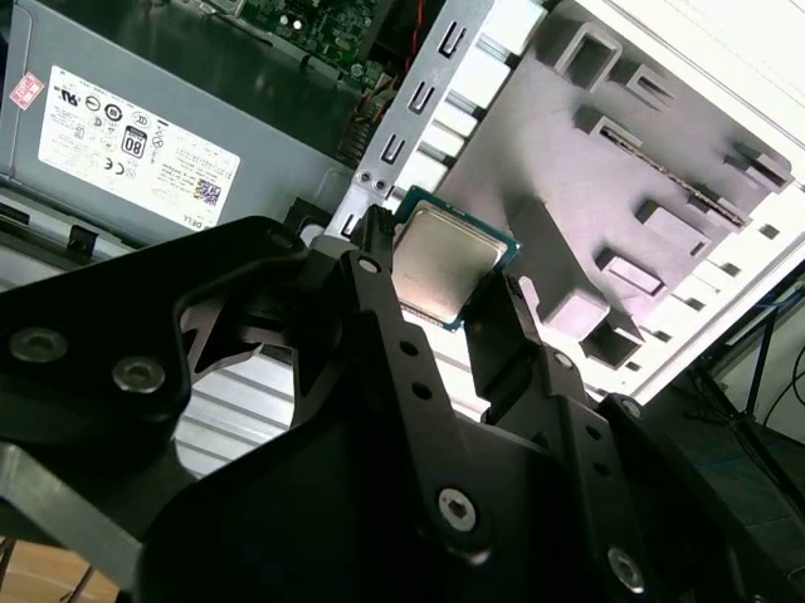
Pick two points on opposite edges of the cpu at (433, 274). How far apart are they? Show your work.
True span ≈ 3.4 cm
Edges: (414, 310), (466, 214)
Span in the image = √((466 - 414)² + (310 - 214)²) = 109 px
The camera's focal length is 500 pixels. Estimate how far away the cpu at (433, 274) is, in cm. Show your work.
Distance from the camera = focal length × true span / span in the image = 500 × 3.4 / 109 = 15.6 cm
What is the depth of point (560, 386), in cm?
10.9
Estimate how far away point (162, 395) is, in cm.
6.5
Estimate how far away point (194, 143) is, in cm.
20.8
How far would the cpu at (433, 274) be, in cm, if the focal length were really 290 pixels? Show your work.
Distance from the camera = focal length × true span / span in the image = 290 × 3.4 / 109 = 9.0 cm
